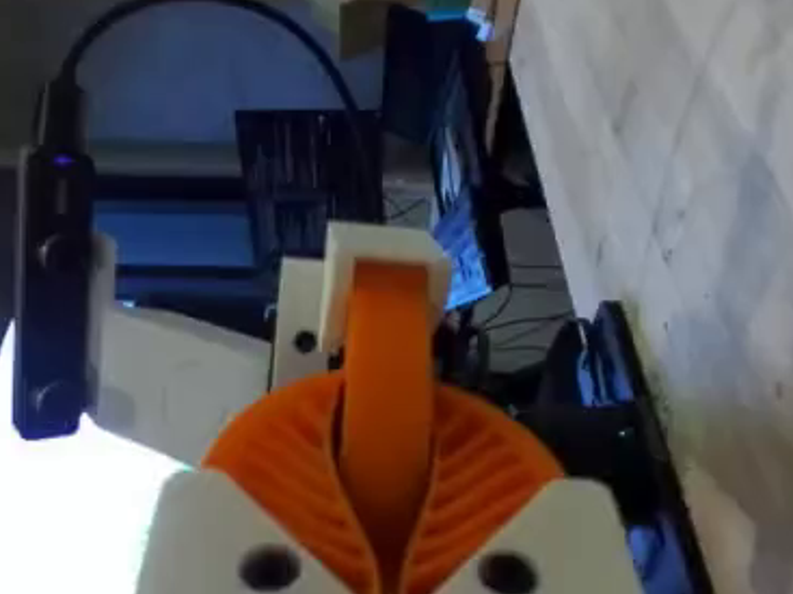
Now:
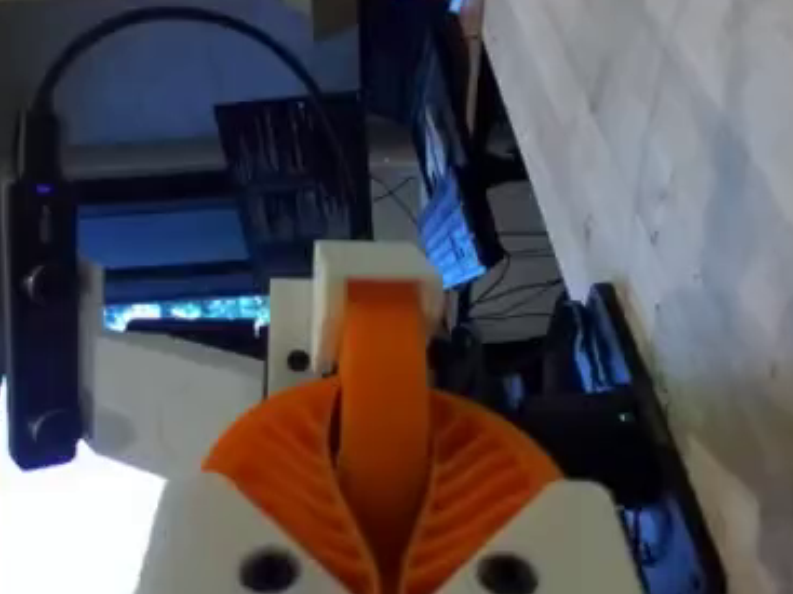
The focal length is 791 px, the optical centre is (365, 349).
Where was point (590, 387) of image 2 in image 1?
[591, 402]
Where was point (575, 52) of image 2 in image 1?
[603, 75]
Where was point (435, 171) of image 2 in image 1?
[449, 190]
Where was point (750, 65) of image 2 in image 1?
[780, 89]
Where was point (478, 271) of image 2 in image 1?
[484, 290]
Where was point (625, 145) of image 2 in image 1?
[646, 166]
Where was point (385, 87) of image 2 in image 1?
[405, 107]
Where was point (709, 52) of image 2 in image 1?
[740, 76]
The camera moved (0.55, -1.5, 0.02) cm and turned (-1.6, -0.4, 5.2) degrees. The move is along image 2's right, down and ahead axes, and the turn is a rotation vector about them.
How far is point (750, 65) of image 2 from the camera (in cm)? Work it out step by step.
Same point in image 1: (780, 89)
Lens distortion: small
With the camera's turn undone = (780, 89) rotated by (1.6, 0.4, -5.2) degrees = (765, 26)
Shift in y = 26 - 65 = -39 px
Pixels from centre = 26 - 349 = -323 px
Depth = (focal length * move down - pixels from centre * move ahead) / shift = (791 * (-1.5) - (-323) * 0.02) / (-39) = (-1186.5 - (-6.46)) / (-39) = -1180.04 / (-39) = 30.3 cm
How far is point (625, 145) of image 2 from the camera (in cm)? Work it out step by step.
Same point in image 1: (646, 166)
Lens distortion: small
With the camera's turn undone = (646, 166) rotated by (1.6, 0.4, -5.2) degrees = (635, 117)
Shift in y = 117 - 145 = -28 px
Pixels from centre = 117 - 349 = -232 px
Depth = (focal length * move down - pixels from centre * move ahead) / shift = (791 * (-1.5) - (-232) * 0.02) / (-28) = (-1186.5 - (-4.64)) / (-28) = -1181.86 / (-28) = 42.2 cm
